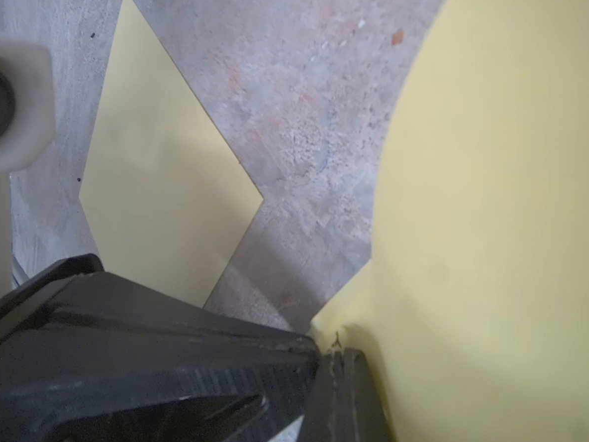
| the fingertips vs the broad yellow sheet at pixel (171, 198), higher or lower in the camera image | lower |
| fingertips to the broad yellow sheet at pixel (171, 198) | 4 in |
